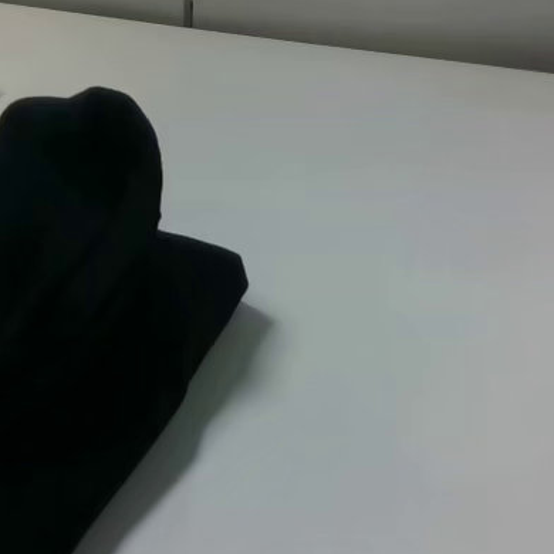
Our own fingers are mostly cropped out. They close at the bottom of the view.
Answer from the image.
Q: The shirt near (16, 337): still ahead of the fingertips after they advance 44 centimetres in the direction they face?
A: no
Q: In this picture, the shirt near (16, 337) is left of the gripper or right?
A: left
